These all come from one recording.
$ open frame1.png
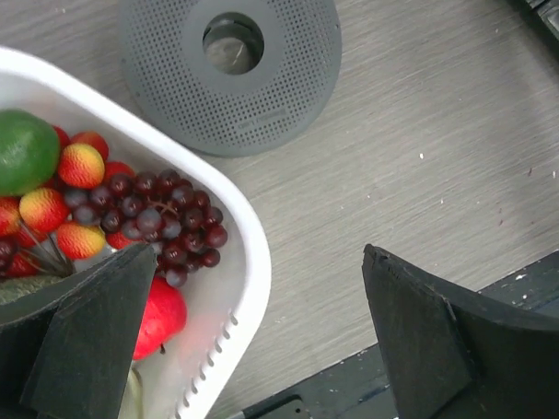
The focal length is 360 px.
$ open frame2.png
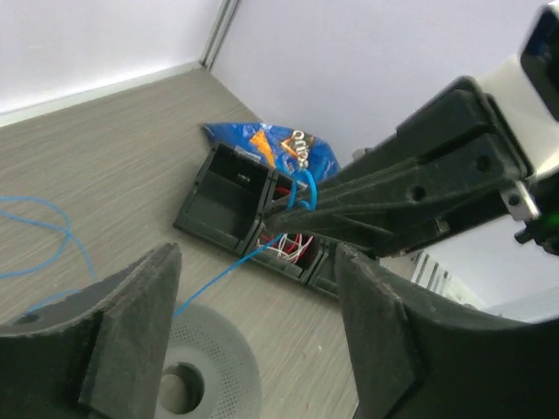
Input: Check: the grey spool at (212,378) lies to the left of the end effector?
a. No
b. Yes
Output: b
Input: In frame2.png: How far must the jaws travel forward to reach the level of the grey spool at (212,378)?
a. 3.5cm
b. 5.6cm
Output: a
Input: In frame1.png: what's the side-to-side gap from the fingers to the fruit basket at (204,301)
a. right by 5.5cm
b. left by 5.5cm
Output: b
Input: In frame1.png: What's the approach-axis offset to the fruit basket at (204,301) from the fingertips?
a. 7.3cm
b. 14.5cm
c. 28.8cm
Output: a
